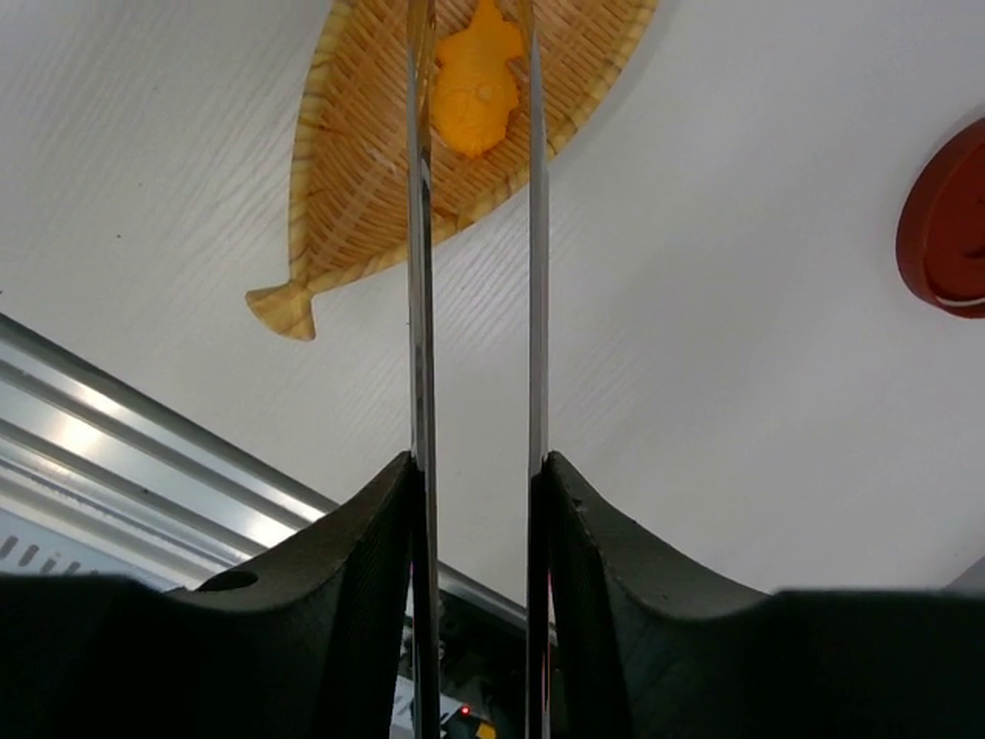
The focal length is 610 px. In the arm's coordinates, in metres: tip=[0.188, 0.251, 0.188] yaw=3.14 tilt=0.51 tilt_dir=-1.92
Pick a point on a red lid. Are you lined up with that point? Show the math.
Red lid: at (942, 222)
Where the gripper would land: (416, 283)
Gap right in the image ≈ 0.297 m
Gap up in the image ≈ 0.028 m
Image right, in the arm's axes = (cos(yaw), sin(yaw)) = (cos(3.14), sin(3.14)) = (-1.000, 0.002)
Image up, in the arm's axes = (-sin(yaw), cos(yaw)) = (-0.002, -1.000)
Move = gap right × image right + gap up × image up = 0.297 × (-1.000, 0.002) + 0.028 × (-0.002, -1.000) = (-0.297, -0.027) m
Target = tip + move = (0.188, 0.251) + (-0.297, -0.027) = (-0.109, 0.224) m
Length of the move = √((-0.297)² + (-0.027)²) = 0.298 m
Lined up (within 0.02 m)? 0.298 ≥ 0.02, so no
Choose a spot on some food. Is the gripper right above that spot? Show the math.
Food: at (477, 96)
Where the gripper would land: (416, 283)
Gap right in the image ≈ 0.025 m
Gap up in the image ≈ 0.087 m
Image right, in the arm's axes = (cos(yaw), sin(yaw)) = (cos(3.14), sin(3.14)) = (-1.000, 0.002)
Image up, in the arm's axes = (-sin(yaw), cos(yaw)) = (-0.002, -1.000)
Move = gap right × image right + gap up × image up = 0.025 × (-1.000, 0.002) + 0.087 × (-0.002, -1.000) = (-0.025, -0.087) m
Target = tip + move = (0.188, 0.251) + (-0.025, -0.087) = (0.163, 0.164) m
Length of the move = √((-0.025)² + (-0.087)²) = 0.091 m
Lined up (within 0.02 m)? 0.091 ≥ 0.02, so no
